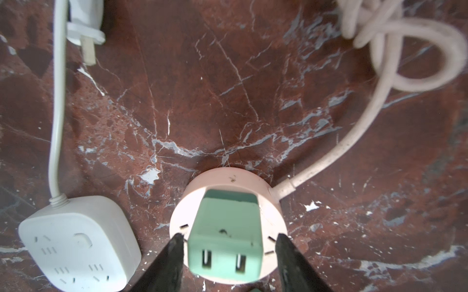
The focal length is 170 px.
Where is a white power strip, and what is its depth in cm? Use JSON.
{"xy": [78, 239], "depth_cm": 15.4}
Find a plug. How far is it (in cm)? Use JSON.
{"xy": [225, 244], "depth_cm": 8.5}
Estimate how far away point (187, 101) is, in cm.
13.7
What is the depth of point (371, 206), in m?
0.150
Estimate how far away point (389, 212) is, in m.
0.150
